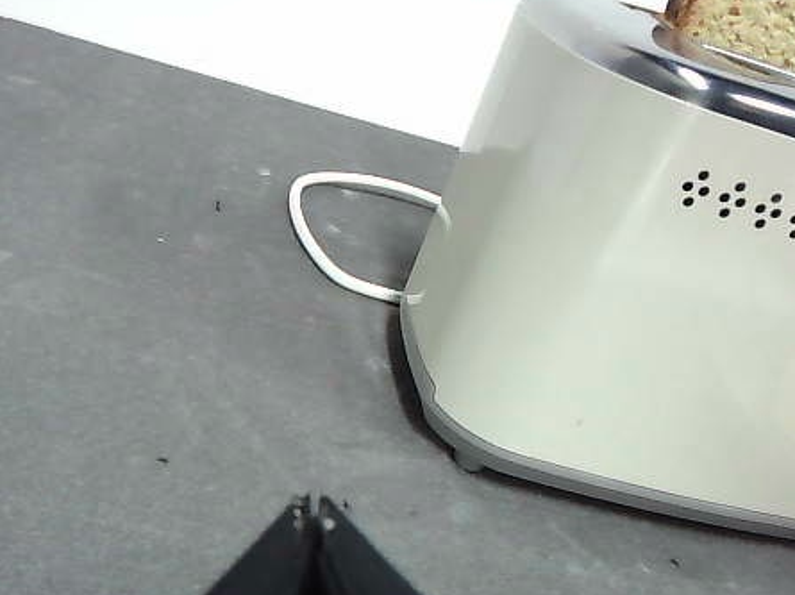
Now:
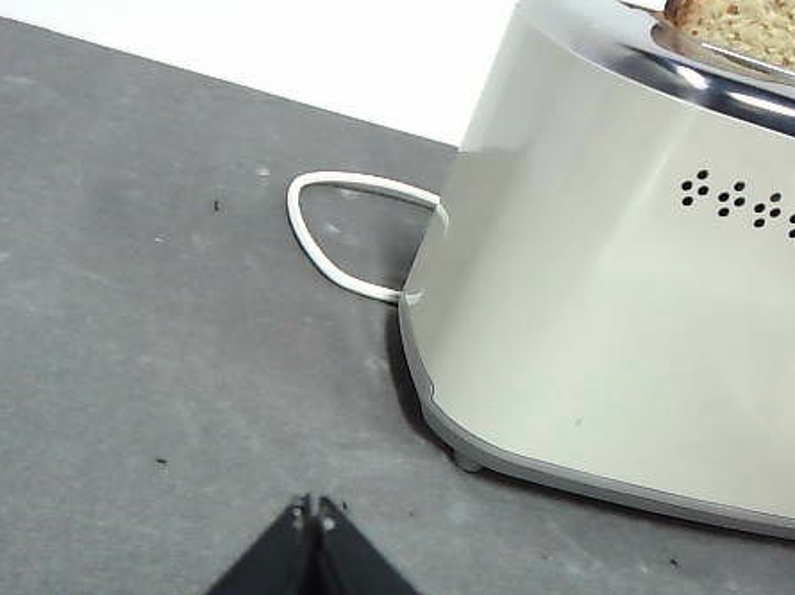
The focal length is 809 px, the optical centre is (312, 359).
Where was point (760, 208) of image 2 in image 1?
[760, 208]
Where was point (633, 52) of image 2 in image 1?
[634, 53]
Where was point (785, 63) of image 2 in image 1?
[786, 64]
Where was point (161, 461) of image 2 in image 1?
[163, 461]
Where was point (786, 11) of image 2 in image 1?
[788, 12]
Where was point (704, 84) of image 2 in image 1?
[705, 85]
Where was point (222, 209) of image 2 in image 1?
[223, 210]
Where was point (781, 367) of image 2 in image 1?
[781, 367]
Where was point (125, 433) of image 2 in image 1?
[127, 432]
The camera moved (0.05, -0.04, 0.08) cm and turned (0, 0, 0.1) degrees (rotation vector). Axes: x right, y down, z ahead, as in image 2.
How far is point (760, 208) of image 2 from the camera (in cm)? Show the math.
In image 1: (760, 208)
Lens distortion: small
With the camera's turn undone = (760, 208) rotated by (0, 0, -0.1) degrees = (760, 207)
Disparity in y = 207 − 208 = -1 px, too small to triangulate
Depth by eye ≈ 27.4 cm
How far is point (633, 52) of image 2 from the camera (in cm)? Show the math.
In image 1: (634, 53)
Lens distortion: small
With the camera's turn undone = (634, 53) rotated by (0, 0, -0.1) degrees = (633, 52)
Disparity in x = 633 − 633 = 0 px, too small to triangulate
Depth by eye ≈ 26.6 cm
